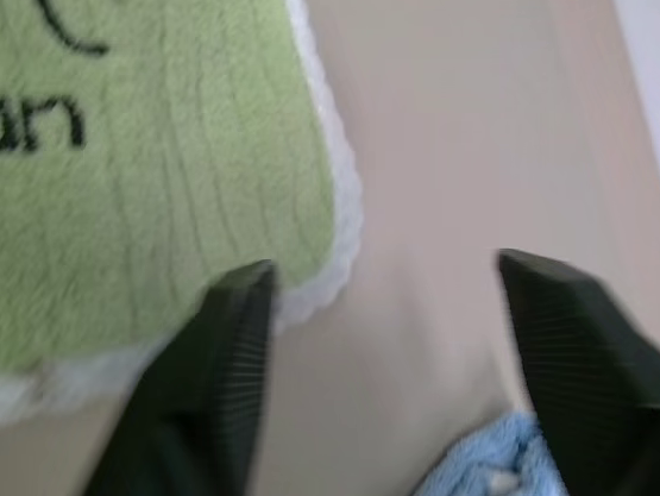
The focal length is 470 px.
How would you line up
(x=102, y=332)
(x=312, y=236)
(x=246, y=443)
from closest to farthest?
(x=246, y=443)
(x=102, y=332)
(x=312, y=236)

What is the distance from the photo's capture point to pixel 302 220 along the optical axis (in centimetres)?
13.8

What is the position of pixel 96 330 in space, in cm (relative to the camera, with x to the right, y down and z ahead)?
(-4.9, 1.7, 10.0)

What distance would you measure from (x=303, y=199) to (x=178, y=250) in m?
0.042

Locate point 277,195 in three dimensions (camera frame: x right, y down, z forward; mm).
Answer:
(-15, -15, 135)

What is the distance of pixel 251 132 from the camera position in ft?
0.436

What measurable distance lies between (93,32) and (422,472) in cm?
17.5

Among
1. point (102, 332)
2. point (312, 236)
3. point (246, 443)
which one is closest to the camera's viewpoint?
point (246, 443)

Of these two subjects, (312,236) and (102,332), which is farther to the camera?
(312,236)

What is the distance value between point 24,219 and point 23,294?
0.59 inches

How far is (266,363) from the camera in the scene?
3.56 inches

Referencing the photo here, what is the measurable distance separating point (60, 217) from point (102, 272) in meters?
0.014

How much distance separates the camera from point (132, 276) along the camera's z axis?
0.348 ft

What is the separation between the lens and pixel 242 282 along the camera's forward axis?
0.278ft

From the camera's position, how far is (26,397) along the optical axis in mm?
94

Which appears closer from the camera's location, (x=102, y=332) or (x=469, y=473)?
(x=102, y=332)

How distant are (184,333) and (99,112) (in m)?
0.065

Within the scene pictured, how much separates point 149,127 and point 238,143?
0.024m

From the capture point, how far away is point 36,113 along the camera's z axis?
0.099 metres

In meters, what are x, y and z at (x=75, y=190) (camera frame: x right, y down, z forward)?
(-0.055, -0.012, 0.101)

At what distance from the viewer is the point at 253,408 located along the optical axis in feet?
0.255

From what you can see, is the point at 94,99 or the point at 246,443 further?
the point at 94,99

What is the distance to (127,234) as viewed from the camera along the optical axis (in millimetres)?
107
